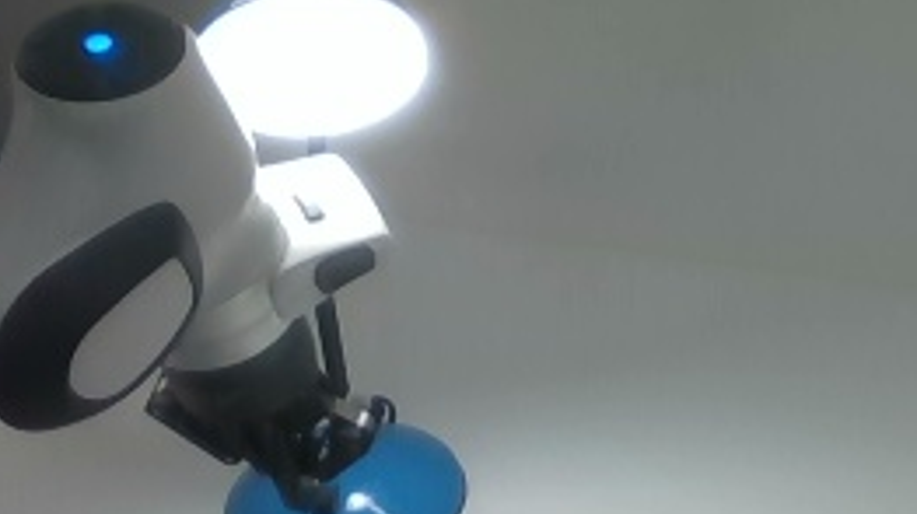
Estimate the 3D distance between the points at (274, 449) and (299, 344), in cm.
8.5
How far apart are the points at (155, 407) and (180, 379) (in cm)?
8.8
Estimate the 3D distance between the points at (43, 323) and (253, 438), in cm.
26.0
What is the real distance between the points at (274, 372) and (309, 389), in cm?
3.6
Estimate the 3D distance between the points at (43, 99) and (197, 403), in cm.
21.8
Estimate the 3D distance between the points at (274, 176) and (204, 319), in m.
0.092
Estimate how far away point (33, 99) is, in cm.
87.1
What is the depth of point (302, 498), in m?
1.157
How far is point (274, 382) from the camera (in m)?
1.038
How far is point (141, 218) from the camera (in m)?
0.889
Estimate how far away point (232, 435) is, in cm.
110.4
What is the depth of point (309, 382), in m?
1.064
